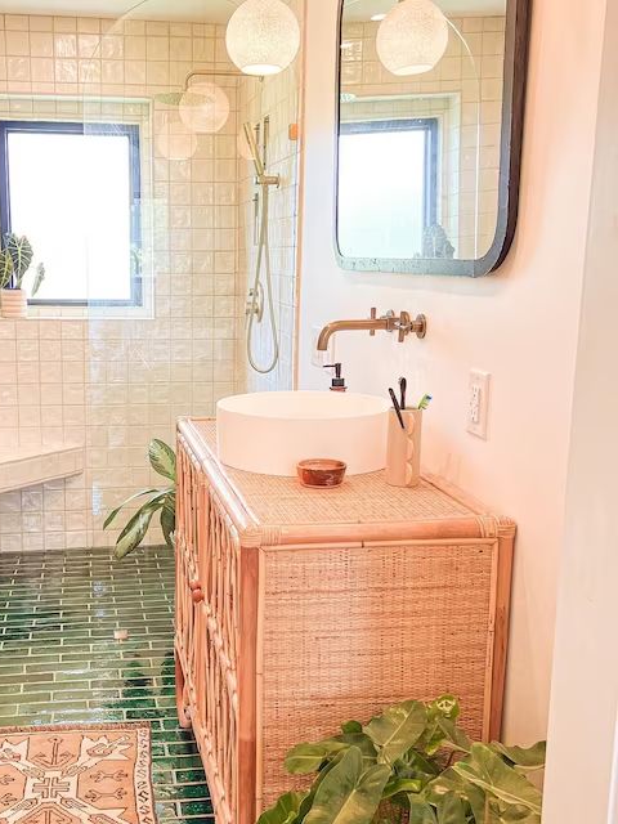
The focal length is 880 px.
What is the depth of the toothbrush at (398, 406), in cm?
182.4
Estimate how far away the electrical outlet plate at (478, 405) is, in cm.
172.5
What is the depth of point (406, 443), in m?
1.830
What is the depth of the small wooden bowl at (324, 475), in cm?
180.3
